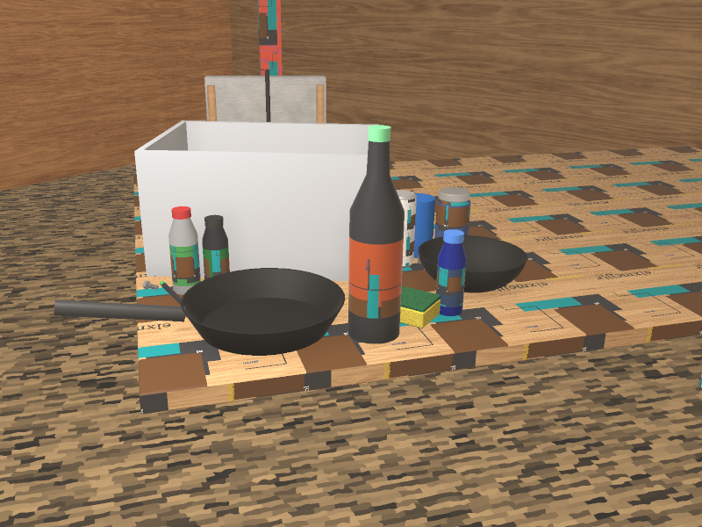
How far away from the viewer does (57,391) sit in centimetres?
210.1

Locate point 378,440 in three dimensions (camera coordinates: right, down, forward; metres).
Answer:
(0.074, 0.476, 1.891)

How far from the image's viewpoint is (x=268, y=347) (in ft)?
3.118

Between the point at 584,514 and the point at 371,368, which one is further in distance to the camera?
the point at 584,514

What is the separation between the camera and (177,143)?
1362 millimetres

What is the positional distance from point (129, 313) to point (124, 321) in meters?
1.666

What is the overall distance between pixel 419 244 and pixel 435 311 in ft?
0.875

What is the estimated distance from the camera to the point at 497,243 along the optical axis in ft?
4.125

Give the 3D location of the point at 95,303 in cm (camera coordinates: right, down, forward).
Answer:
(-34.9, 5.4, 95.8)

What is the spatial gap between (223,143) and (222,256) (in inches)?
14.46

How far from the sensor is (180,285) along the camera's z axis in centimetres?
114.8

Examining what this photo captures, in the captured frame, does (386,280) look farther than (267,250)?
No

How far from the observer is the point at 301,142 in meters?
1.425

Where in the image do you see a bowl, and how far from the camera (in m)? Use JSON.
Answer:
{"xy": [479, 260], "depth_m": 1.266}

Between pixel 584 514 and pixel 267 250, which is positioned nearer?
pixel 267 250

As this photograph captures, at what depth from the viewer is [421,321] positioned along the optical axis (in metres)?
1.043

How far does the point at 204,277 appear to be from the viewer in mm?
1171

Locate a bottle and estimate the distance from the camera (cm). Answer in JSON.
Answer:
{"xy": [451, 273], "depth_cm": 106.5}

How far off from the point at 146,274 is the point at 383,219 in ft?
1.670
